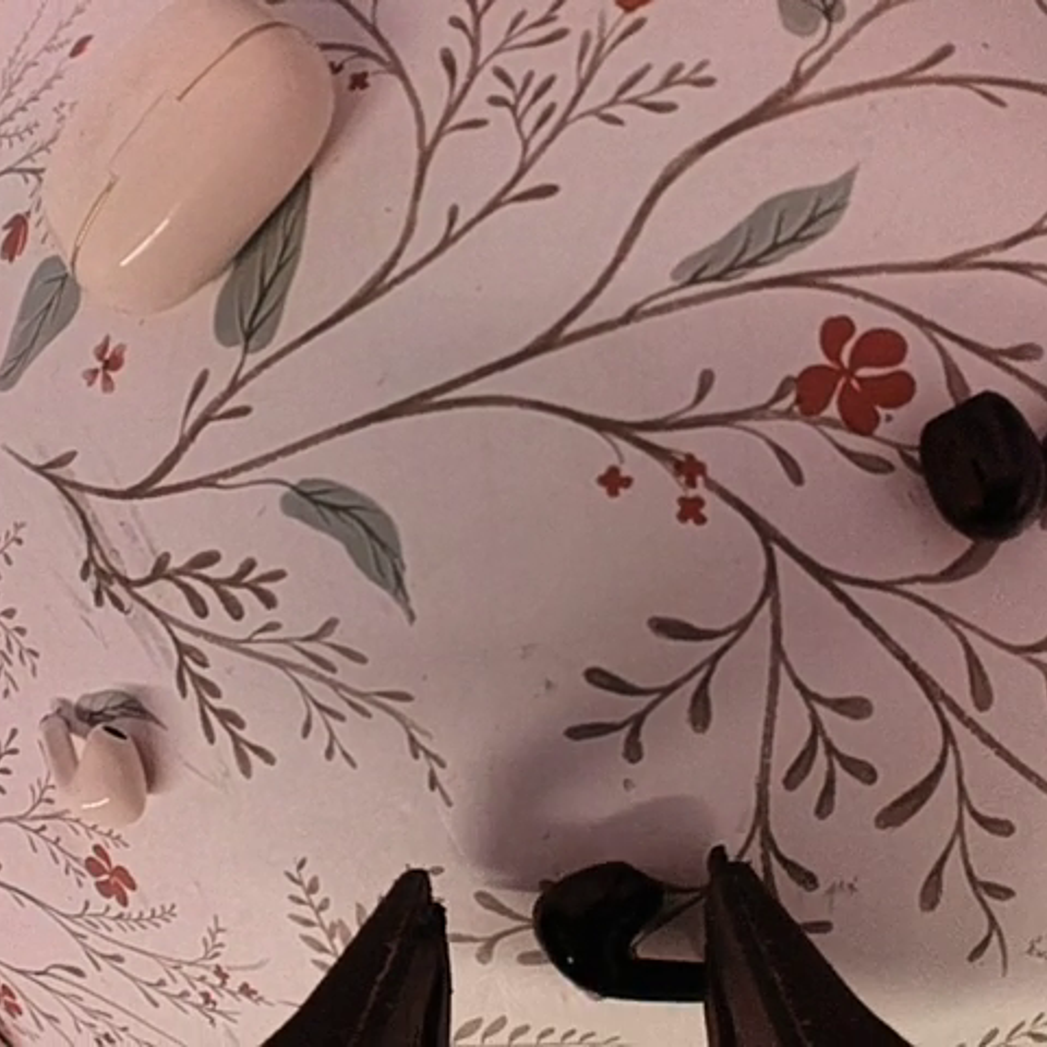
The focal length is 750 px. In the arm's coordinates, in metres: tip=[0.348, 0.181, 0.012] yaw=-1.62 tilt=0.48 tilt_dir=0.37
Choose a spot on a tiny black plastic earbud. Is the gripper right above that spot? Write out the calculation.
Tiny black plastic earbud: at (603, 917)
Where the gripper would land: (580, 887)
Error right in the image ≈ 0.003 m
Error up in the image ≈ -0.005 m
Image right, in the arm's axes = (cos(yaw), sin(yaw)) = (cos(-1.62), sin(-1.62)) = (-0.049, -0.999)
Image up, in the arm's axes = (-sin(yaw), cos(yaw)) = (0.999, -0.049)
Move = error right * image right + error up * image up = 0.003 * (-0.049, -0.999) + (-0.005) * (0.999, -0.049) = (-0.005, -0.003) m
New position = tip + move = (0.348, 0.181) + (-0.005, -0.003) = (0.343, 0.178) m
Length of the move = sqrt((-0.005)^2 + (-0.003)^2) = 0.006 m
Lined up (within 0.02 m)? 0.006 < 0.02, so yes
